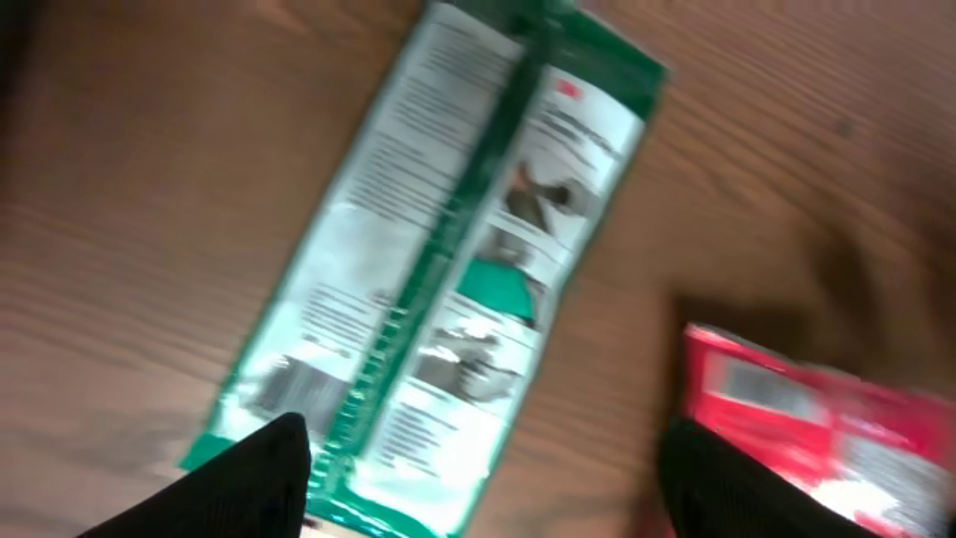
Once the photo is flipped top to bottom, which side of the frame holds the barcode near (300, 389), right or left?
Left
From the camera's view, if the gripper moved a little leftward, would the space between it and the green glove pack get smaller or larger?
Smaller
